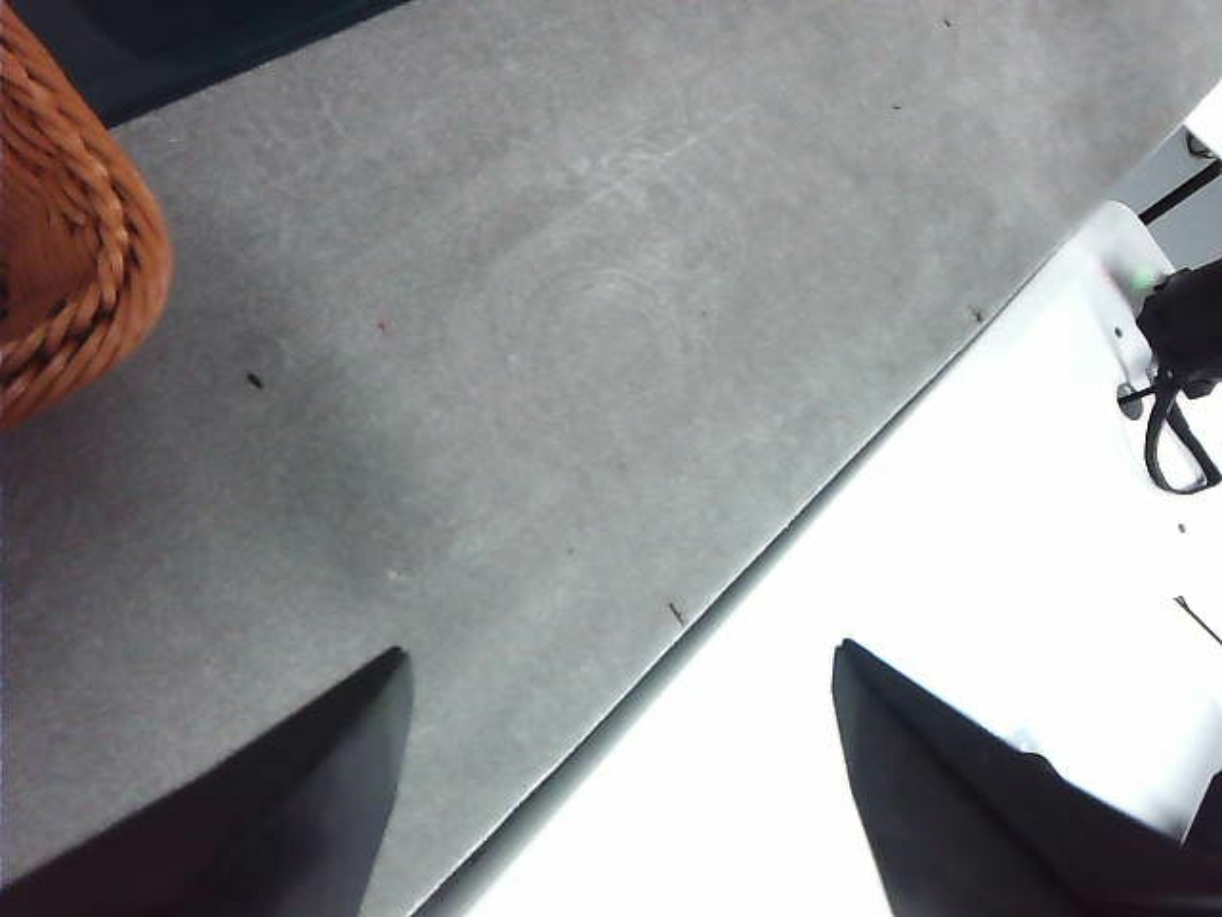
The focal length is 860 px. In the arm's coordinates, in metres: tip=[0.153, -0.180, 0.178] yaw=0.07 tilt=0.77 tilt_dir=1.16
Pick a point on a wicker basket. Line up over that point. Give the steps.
Wicker basket: pixel (67, 241)
Spot straight below the gripper: (418, 706)
Offset right in the picture: about -0.099 m
Offset up in the picture: about 0.102 m
Picture right, in the arm's axes = (cos(yaw), sin(yaw)) = (cos(0.07), sin(0.07)) = (0.998, 0.070)
Picture up, in the arm's axes = (-sin(yaw), cos(yaw)) = (-0.070, 0.998)
Move = offset right * picture right + offset up * picture up = -0.099 * (0.998, 0.070) + 0.102 * (-0.070, 0.998) = (-0.106, 0.095) m
Target = tip + move = (0.153, -0.180) + (-0.106, 0.095) = (0.047, -0.085) m
Length of the move = sqrt((-0.106)^2 + 0.095^2) = 0.142 m
Lined up already (within 0.02 m)? 0.142 >= 0.02, so no
